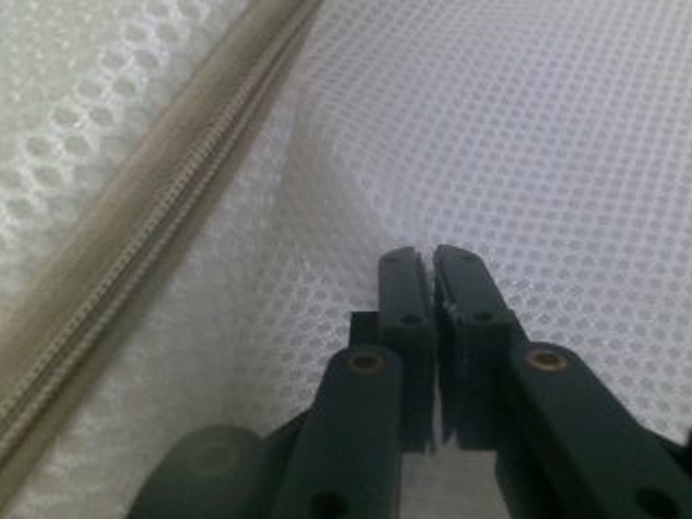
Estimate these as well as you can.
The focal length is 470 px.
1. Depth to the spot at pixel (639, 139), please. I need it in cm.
13.5 cm
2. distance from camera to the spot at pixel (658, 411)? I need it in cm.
9.7 cm
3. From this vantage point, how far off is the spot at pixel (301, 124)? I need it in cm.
13.4 cm
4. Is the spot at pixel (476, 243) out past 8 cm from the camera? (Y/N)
Y
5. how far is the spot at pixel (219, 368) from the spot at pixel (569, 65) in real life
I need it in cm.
14.0 cm
